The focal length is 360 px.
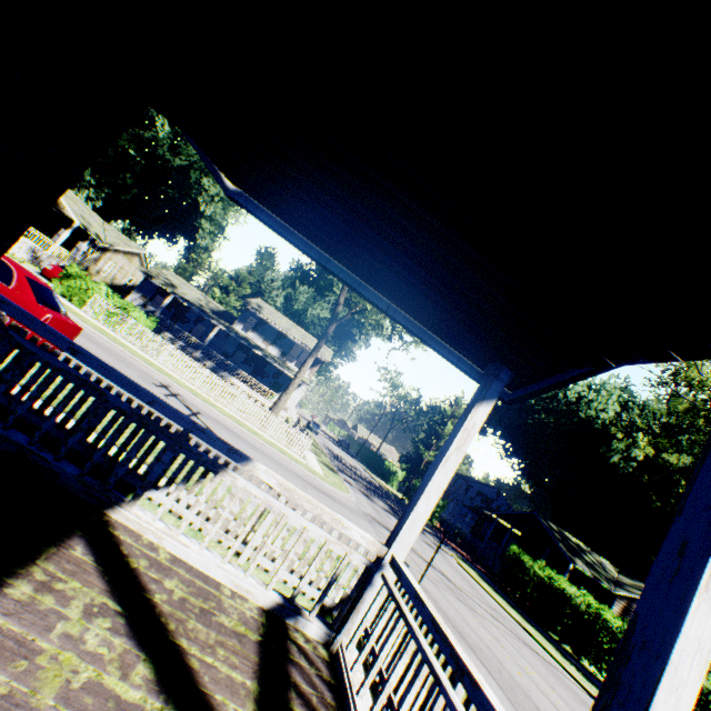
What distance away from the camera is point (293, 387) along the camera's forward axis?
23188 millimetres

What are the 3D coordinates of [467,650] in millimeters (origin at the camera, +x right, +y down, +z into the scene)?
(2873, 7590, 9148)

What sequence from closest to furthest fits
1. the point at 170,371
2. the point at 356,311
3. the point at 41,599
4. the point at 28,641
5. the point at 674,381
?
the point at 28,641, the point at 41,599, the point at 170,371, the point at 356,311, the point at 674,381

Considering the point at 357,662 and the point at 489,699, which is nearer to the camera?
the point at 489,699

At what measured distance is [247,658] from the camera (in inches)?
108

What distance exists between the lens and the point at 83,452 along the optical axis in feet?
18.8

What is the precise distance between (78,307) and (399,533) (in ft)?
75.8

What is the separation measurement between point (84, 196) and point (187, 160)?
17.2 metres

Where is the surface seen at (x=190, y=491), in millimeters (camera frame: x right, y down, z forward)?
(-2790, 2301, 6012)

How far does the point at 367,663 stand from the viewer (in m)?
5.53

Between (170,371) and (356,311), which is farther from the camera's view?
(356,311)

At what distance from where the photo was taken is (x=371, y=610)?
351 centimetres

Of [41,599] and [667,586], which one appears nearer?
[667,586]

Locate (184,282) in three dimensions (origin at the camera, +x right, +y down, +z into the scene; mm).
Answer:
(-20132, -8590, 41969)

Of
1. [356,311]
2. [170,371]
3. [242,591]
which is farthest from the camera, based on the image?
[356,311]

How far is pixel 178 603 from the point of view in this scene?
9.22 ft

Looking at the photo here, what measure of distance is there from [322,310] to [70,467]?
5805cm

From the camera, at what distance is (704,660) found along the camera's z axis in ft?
4.81

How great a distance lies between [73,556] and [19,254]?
102 feet

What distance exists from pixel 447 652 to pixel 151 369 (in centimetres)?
1820

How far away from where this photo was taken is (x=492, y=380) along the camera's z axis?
13.6 feet

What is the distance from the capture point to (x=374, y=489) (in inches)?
1299

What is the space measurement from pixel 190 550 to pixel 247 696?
4.52 ft
